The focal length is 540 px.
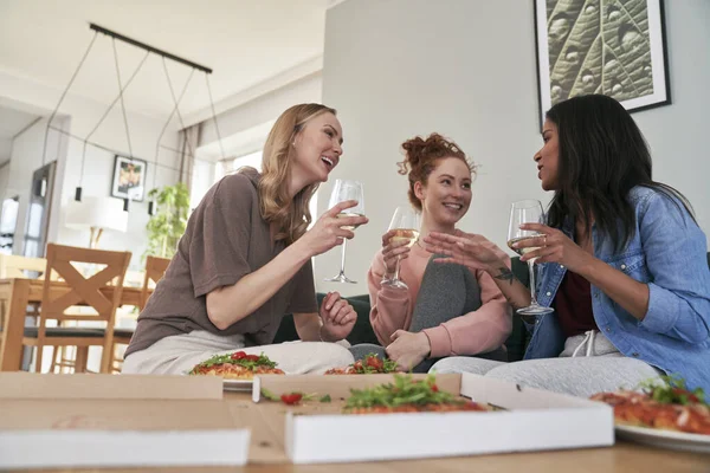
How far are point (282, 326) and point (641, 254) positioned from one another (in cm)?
149

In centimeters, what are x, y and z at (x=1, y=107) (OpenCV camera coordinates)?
(-391, -143, 594)

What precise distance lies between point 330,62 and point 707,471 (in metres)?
3.68

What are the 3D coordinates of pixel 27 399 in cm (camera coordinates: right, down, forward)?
(-39, 19, 64)

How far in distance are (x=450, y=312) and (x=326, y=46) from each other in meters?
2.77

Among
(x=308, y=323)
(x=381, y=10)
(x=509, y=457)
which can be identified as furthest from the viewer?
(x=381, y=10)

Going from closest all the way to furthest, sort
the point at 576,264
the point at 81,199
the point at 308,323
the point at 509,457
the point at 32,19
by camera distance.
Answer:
the point at 509,457, the point at 576,264, the point at 308,323, the point at 32,19, the point at 81,199

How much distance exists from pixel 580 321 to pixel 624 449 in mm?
991

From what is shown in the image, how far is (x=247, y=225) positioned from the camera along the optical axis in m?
1.54

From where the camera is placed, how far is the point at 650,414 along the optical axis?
0.55 m

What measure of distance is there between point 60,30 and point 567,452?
17.5ft

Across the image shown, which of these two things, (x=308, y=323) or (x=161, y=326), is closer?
(x=161, y=326)

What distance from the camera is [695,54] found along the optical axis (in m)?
2.07

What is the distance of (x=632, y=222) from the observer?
1.30 m

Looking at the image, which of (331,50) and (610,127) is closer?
(610,127)

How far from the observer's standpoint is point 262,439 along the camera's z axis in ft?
1.59

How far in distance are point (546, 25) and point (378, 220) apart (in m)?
1.37

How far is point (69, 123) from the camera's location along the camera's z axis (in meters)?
5.86

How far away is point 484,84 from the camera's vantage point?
9.23ft

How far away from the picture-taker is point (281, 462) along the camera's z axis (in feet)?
1.33

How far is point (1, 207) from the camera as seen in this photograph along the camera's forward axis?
24.0 ft

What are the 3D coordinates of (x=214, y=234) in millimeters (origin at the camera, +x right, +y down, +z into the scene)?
(-377, -5, 1443)

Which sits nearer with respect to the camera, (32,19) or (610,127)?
(610,127)
